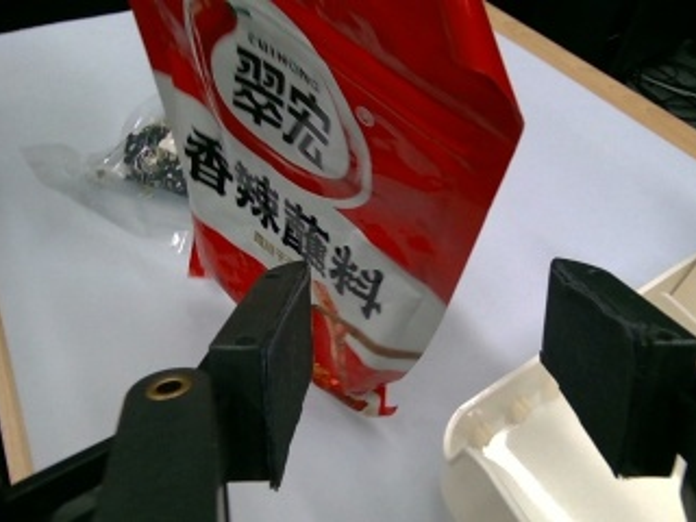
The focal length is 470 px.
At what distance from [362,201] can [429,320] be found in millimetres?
46

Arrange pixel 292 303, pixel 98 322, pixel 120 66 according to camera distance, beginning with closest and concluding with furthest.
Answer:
pixel 292 303
pixel 98 322
pixel 120 66

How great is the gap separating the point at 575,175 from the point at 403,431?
0.829 ft

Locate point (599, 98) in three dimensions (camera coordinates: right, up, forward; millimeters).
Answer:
(241, 156, 433)

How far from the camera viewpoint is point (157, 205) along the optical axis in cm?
33.4

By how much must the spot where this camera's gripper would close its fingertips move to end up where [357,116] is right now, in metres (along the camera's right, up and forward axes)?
(-0.016, 0.046, 0.018)

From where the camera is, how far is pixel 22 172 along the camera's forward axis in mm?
367

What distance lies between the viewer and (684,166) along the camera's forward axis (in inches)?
14.67

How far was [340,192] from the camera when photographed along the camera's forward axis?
0.492 feet

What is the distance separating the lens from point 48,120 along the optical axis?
405mm

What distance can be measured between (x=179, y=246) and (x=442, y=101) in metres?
0.248

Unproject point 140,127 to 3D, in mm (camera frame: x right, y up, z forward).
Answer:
(-157, 102, 374)

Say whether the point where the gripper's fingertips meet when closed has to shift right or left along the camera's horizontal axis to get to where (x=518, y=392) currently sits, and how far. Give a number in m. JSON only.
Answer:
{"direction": "right", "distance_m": 0.063}

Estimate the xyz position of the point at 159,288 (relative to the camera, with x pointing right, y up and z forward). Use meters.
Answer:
(-0.114, -0.017, 0.301)

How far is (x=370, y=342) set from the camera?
0.174m

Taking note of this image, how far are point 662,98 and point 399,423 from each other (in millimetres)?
1884

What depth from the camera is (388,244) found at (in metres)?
0.149

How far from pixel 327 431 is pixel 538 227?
205 mm

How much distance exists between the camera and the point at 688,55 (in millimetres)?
1807

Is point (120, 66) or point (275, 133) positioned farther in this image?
point (120, 66)

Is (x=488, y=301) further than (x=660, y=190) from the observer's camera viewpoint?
No

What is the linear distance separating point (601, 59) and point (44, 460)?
177.6 centimetres

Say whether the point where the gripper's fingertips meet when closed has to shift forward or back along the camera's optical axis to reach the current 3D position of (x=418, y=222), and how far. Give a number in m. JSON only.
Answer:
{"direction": "forward", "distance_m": 0.026}

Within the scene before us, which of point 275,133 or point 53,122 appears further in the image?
point 53,122

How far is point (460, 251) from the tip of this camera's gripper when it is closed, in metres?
0.028

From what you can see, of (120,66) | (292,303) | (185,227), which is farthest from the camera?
(120,66)

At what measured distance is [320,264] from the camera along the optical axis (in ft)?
0.566
